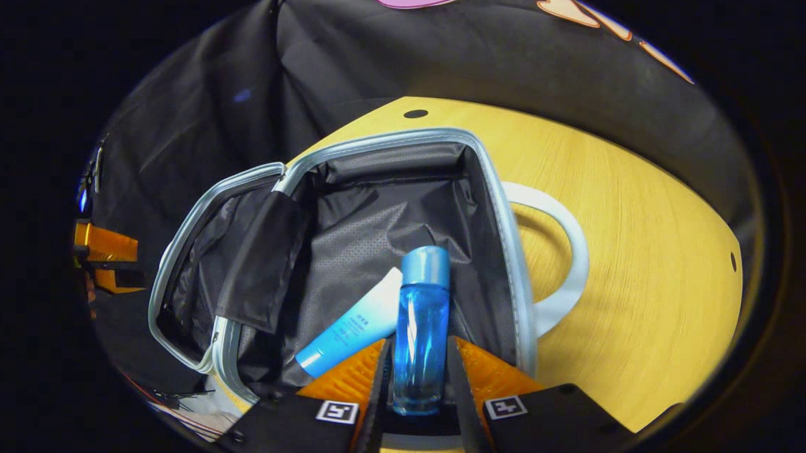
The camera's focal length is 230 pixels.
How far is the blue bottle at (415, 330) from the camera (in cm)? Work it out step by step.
Physical span ≈ 3.1 cm
Edge pixels: (396, 329), (448, 333)
Span in pixels = √((448 - 396)² + (333 - 329)²) = 52 px
Depth = focal length × physical span / span in pixels = 230 × 3.1 / 52 = 13.7 cm
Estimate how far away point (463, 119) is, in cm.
40.5
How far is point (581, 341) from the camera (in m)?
0.16
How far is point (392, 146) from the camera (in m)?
0.27
